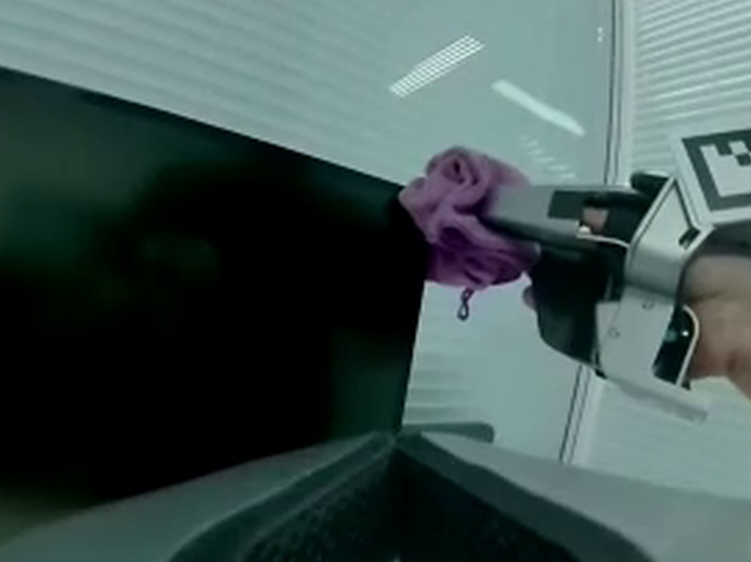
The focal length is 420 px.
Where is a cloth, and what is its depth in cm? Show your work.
Position in the image: (461, 217)
Opposite edges: (447, 150), (496, 286)
Size in the image = √((496 - 447)² + (286 - 150)²) = 145 px
Real size ≈ 9.9 cm
Depth = focal length · real size / size in the image = 420 · 9.9 / 145 = 28.7 cm
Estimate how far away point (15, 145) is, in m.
0.16
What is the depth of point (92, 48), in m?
0.31
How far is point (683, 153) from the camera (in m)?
0.20
